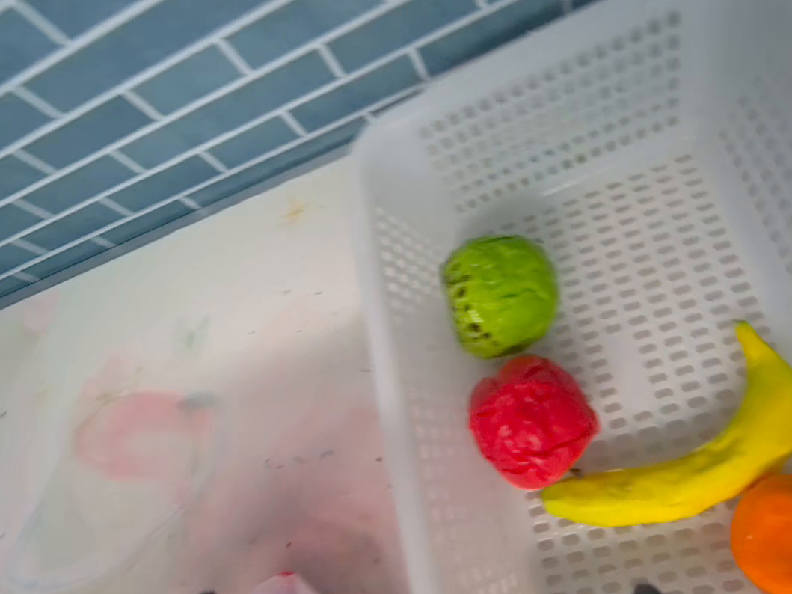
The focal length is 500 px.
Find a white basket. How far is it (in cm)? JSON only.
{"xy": [387, 322], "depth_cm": 29.5}
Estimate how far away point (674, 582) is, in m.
0.29
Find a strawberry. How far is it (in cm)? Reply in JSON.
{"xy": [531, 420], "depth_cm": 28.1}
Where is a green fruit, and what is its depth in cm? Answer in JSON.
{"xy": [500, 295], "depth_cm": 31.0}
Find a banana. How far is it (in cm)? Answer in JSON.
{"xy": [697, 472], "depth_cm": 27.7}
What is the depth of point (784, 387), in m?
0.28
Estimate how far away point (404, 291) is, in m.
0.33
